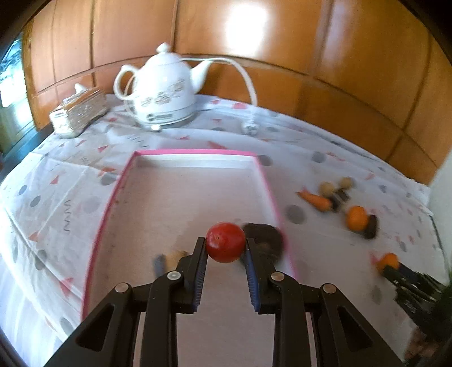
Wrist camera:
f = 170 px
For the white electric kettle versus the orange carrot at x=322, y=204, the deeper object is the white electric kettle.
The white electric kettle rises 154 millimeters from the table.
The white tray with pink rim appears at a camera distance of 207 millimeters.
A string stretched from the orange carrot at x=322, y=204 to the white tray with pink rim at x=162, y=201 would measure 223 millimeters.
